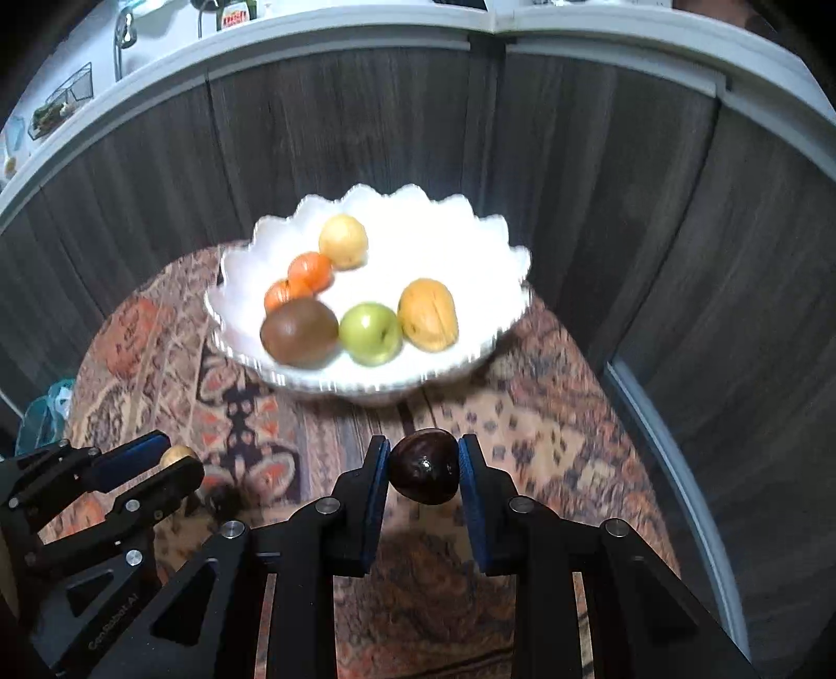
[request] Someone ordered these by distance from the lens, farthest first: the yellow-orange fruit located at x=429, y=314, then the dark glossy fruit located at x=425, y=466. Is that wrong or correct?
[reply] correct
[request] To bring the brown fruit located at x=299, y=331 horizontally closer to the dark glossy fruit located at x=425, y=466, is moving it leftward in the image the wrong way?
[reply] yes
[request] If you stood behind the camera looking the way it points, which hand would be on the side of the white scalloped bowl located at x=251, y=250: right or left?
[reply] left
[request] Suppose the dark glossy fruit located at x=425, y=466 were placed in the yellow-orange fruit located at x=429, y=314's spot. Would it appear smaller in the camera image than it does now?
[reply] yes
